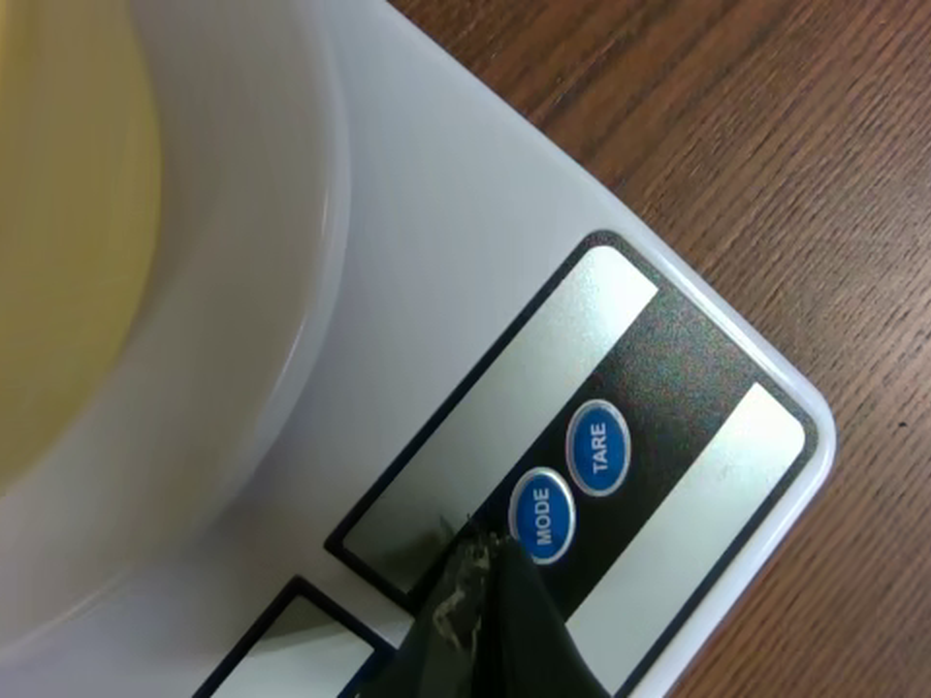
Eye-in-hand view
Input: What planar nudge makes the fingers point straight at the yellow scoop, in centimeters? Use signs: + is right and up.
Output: [-6, +6]
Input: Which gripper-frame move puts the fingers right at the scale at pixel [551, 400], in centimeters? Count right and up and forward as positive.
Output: [+1, +2, +2]
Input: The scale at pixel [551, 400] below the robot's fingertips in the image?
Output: no
